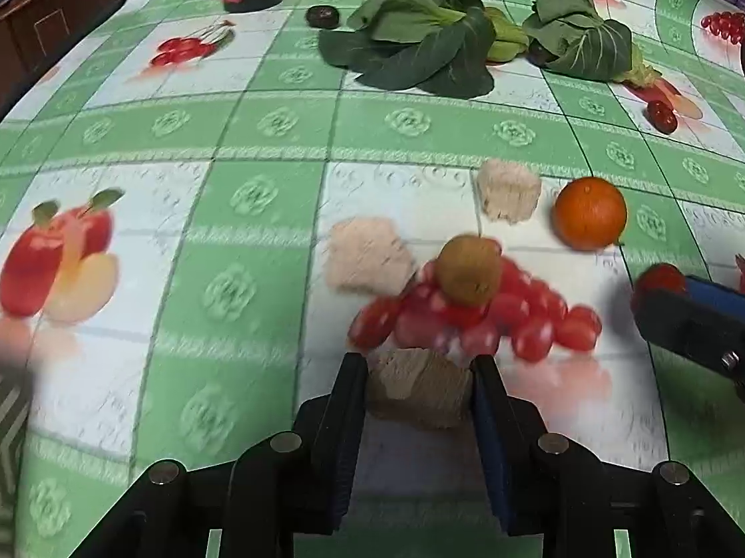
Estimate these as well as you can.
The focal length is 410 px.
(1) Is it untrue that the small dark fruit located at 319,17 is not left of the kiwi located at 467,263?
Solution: yes
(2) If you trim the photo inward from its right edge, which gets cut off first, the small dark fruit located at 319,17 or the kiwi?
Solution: the kiwi
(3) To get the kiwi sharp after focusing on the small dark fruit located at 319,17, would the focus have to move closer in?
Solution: yes
